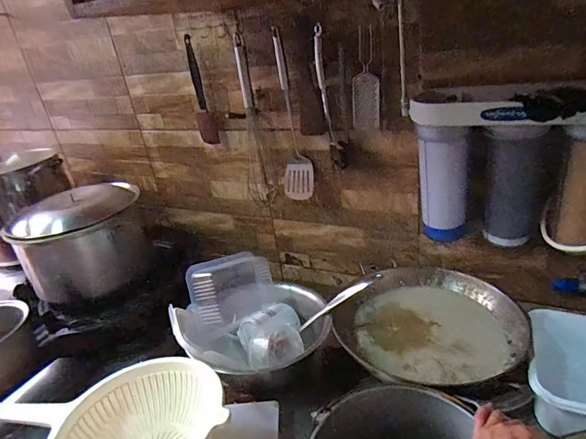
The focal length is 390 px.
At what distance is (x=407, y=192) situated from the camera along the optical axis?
0.861 metres

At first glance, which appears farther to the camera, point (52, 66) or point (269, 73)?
point (52, 66)

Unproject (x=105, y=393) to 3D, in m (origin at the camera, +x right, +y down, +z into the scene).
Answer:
(-0.278, 0.259, 0.600)

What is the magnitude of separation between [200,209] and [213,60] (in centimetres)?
43.9

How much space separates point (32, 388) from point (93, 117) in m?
0.739

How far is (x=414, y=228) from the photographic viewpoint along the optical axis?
0.889 meters

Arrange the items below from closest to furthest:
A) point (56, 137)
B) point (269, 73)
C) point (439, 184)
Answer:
point (439, 184)
point (269, 73)
point (56, 137)

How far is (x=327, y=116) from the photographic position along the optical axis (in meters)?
0.833

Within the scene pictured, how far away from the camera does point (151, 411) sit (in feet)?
1.991

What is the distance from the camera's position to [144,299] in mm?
974

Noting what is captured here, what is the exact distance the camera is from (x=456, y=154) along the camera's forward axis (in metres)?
0.700

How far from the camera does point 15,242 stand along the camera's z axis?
2.782ft

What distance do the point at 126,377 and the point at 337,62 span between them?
2.196 feet

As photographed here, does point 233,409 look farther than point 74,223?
No

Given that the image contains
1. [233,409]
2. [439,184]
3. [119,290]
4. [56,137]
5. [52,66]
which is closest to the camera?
[233,409]

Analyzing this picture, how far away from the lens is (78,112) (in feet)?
3.985

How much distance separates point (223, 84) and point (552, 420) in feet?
2.926

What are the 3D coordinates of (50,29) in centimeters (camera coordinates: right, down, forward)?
(-65.4, -51.3, 109.8)

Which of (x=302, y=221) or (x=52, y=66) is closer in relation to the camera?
(x=302, y=221)

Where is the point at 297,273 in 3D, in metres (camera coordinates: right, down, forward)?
(0.015, 0.149, 1.097)

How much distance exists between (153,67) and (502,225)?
0.886 meters

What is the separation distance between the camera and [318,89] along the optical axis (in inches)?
31.99

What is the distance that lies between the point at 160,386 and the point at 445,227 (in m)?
0.587
